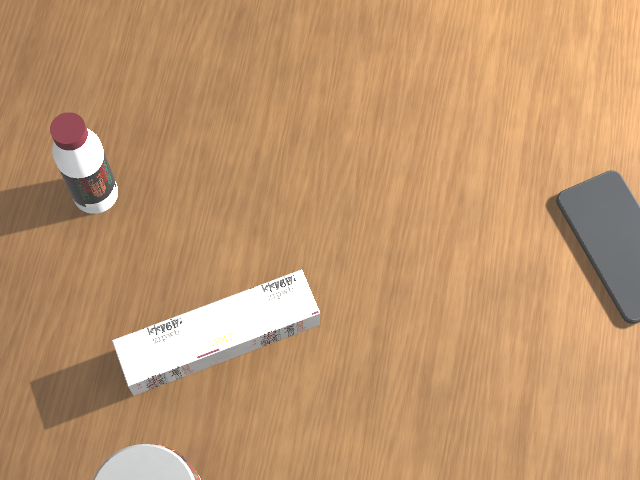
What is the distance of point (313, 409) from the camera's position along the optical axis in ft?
3.453

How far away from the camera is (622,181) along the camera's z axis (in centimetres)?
112.6

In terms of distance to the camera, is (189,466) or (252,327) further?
(252,327)

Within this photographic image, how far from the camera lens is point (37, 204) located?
1.123 m

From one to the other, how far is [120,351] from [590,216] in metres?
0.455

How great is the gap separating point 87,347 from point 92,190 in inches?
5.64

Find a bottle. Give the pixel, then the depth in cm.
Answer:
[83,164], 102.6 cm

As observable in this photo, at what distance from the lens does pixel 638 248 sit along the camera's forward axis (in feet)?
3.614

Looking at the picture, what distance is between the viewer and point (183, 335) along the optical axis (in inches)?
40.89

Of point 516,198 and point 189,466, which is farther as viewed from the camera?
point 516,198

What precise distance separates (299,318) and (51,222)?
0.262 meters

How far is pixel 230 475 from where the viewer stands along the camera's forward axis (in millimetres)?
1031

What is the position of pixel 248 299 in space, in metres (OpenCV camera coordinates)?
(-0.064, 0.053, 1.051)

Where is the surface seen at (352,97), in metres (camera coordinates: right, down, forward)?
(0.032, -0.141, 1.167)

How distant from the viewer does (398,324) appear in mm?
1082

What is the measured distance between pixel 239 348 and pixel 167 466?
0.181m

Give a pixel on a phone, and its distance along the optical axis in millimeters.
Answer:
(608,235), 1106 millimeters

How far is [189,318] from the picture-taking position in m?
1.044

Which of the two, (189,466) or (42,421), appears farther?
(42,421)
